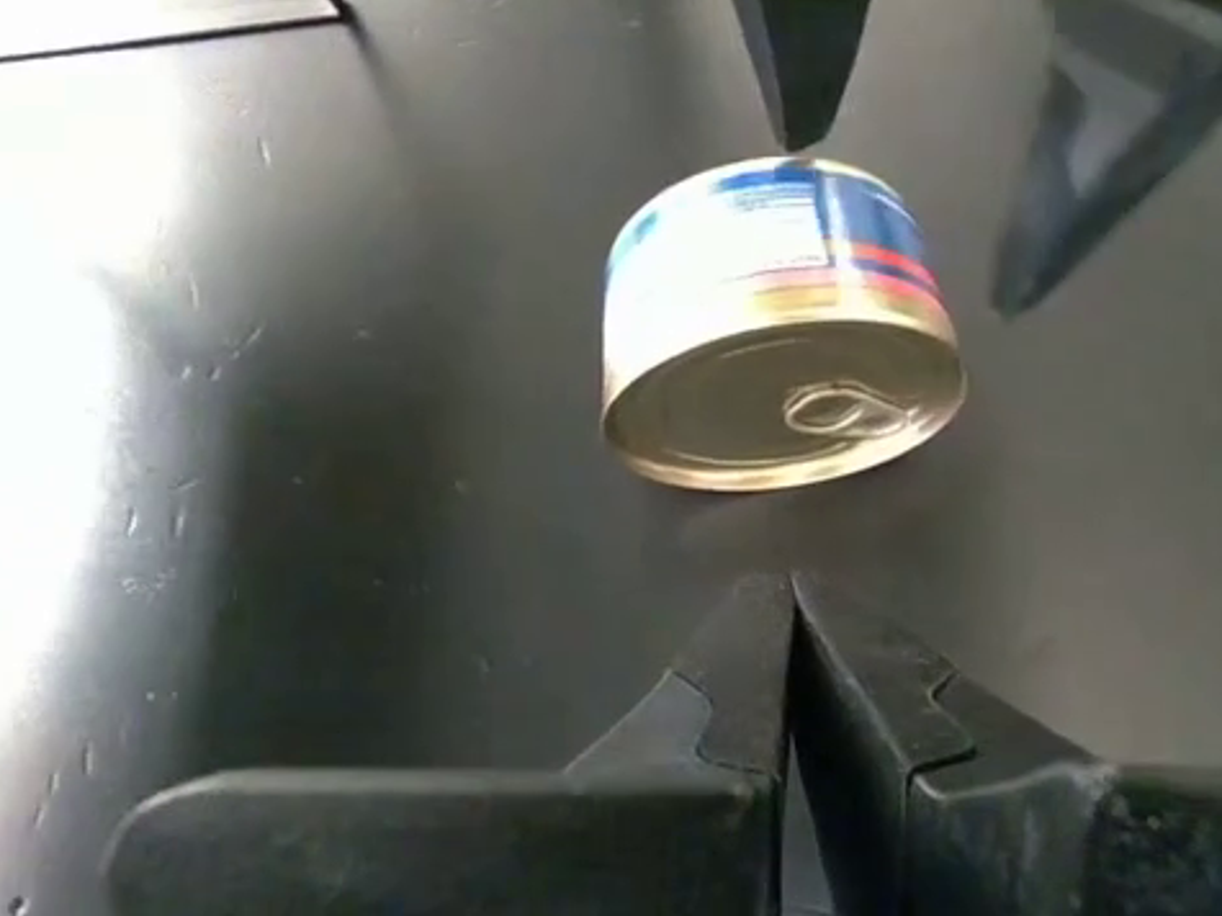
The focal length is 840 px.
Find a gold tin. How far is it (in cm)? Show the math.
Position in the image: (783, 369)
Edge pixels: (604, 357), (935, 290)
Span in the image = sqrt((935 - 604)**2 + (357 - 290)**2) = 338 px
Physical span ~ 7.0 cm
Distance = focal length * physical span / span in the image = 840 * 7.0 / 338 = 17.4 cm
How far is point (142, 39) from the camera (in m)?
0.32
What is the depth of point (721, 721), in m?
0.07
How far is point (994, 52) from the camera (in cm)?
27.4
